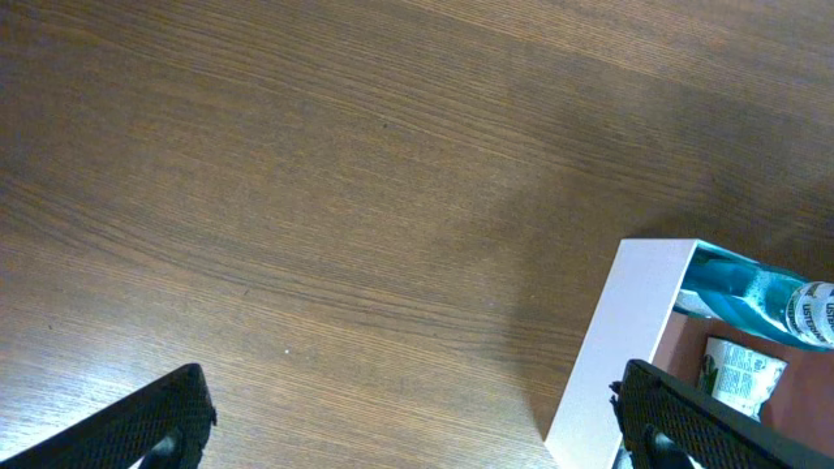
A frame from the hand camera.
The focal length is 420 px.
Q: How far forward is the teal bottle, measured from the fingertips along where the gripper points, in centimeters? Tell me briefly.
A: Roughly 12.6 cm.
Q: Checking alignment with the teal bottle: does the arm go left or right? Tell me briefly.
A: Pretty sure it's right.
